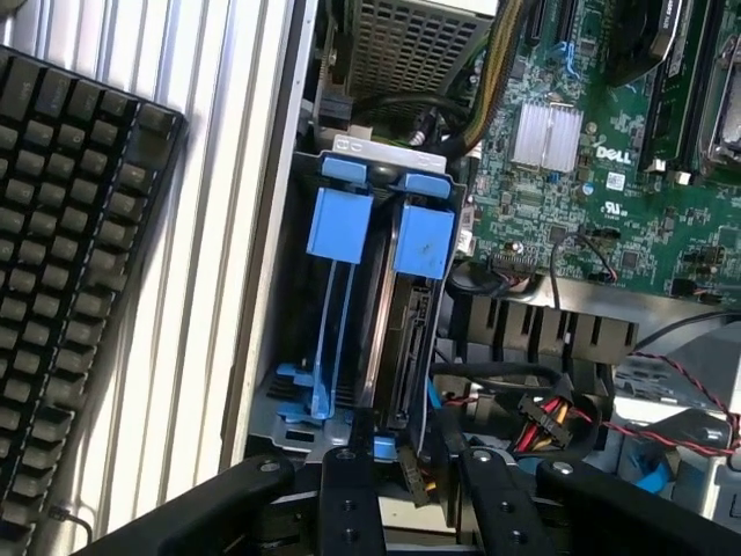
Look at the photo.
the small silver heatsink @ x=549, y=127 measured width - 4 cm
which farther the black keyboard @ x=88, y=150 or the motherboard @ x=600, y=147 - The motherboard
